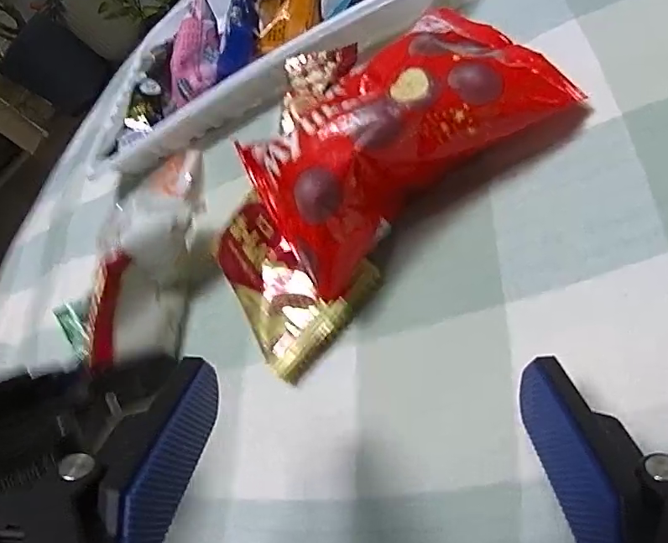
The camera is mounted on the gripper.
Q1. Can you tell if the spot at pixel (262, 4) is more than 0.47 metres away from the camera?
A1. No.

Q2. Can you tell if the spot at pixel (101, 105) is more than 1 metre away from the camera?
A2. No.

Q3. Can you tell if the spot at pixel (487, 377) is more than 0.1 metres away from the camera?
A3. Yes.

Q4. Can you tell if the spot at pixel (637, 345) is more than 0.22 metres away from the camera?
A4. No.

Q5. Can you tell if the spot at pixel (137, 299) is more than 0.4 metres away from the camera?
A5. No.

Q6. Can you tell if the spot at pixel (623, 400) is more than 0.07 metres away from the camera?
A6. Yes.

